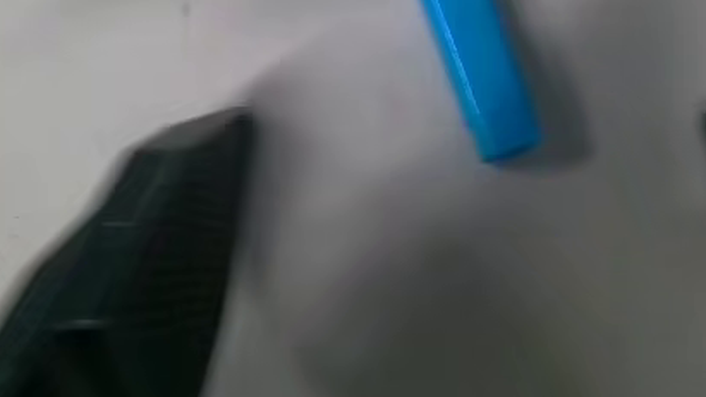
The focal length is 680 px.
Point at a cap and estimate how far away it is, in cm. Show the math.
Pixel: (474, 50)
Edge pixels: (443, 64), (507, 39)
Size in pixels = √((507 - 443)² + (64 - 39)²) = 69 px
Actual size ≈ 1.0 cm
Depth = focal length · actual size / size in pixels = 680 · 1.0 / 69 = 9.9 cm
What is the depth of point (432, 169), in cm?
10.2
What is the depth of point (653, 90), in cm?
10.2
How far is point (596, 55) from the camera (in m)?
0.104
